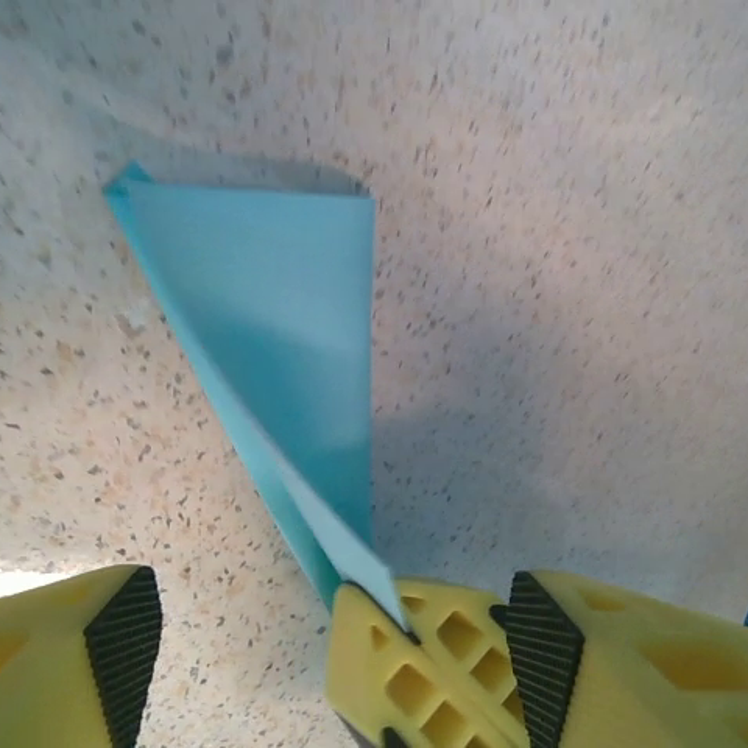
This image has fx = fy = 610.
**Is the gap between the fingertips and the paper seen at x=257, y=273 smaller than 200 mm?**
Yes.

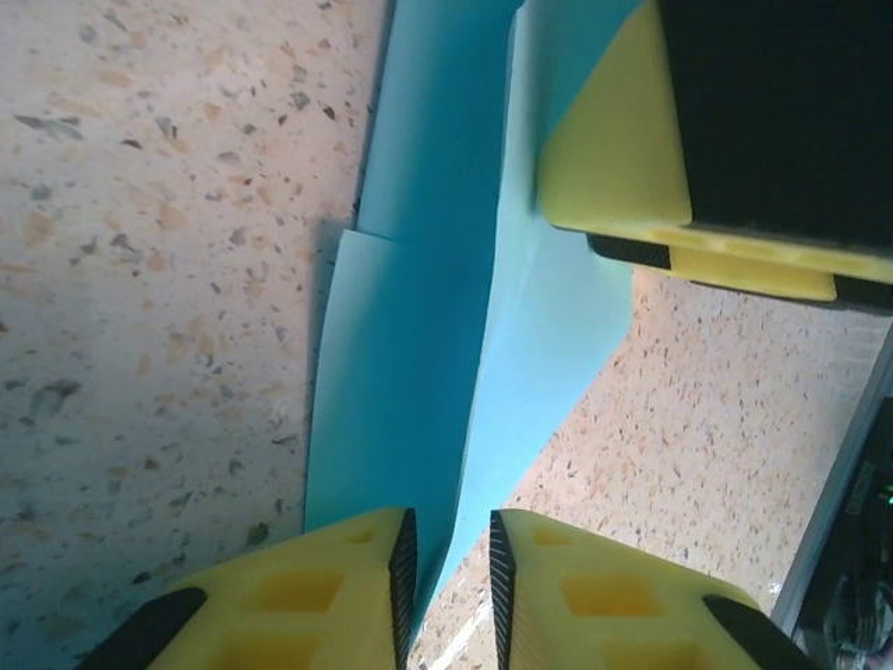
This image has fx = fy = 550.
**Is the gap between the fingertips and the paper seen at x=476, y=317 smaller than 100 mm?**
Yes.

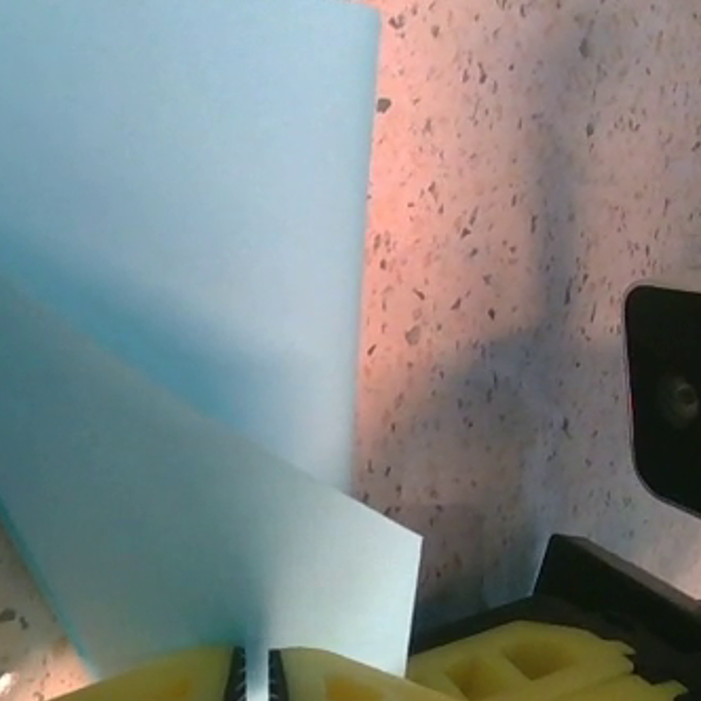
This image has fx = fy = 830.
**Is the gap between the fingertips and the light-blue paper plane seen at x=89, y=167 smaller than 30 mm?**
No.

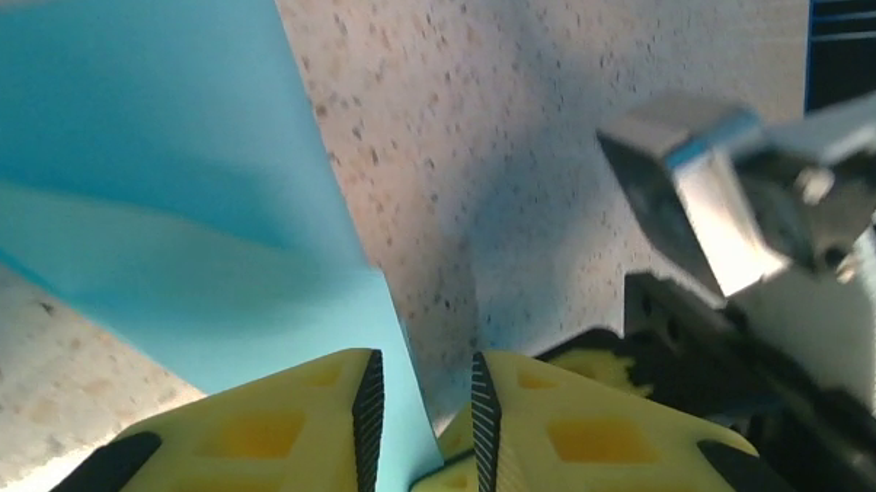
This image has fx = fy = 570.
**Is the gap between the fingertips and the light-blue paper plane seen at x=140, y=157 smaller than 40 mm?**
No.

